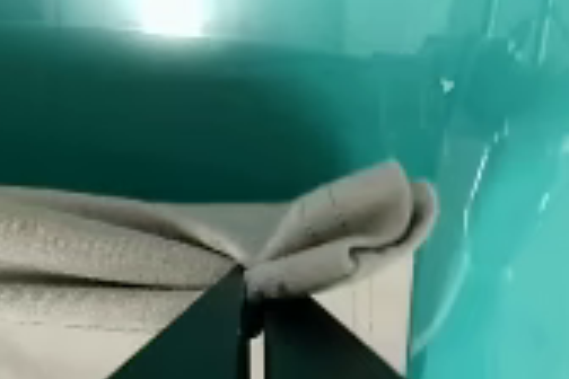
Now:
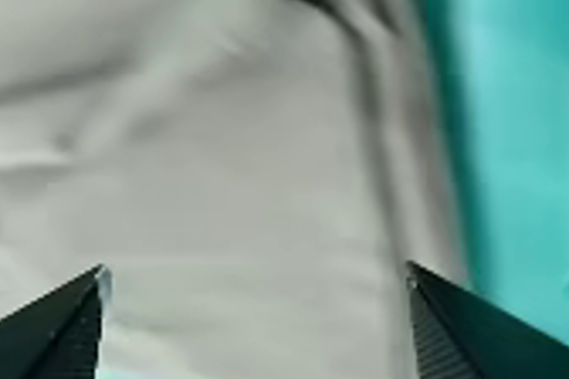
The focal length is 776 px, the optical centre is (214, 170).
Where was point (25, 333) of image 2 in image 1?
on the gripper
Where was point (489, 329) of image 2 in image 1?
on the gripper
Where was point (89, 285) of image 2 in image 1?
on the gripper
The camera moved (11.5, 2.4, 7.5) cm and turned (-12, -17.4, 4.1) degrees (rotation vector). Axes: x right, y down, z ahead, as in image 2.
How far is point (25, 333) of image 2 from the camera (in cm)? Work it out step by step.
In image 1: it moves with the camera, so can't triangulate
Depth ≈ 13.1 cm
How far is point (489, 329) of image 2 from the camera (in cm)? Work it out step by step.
In image 1: it moves with the camera, so can't triangulate
Depth ≈ 12.8 cm
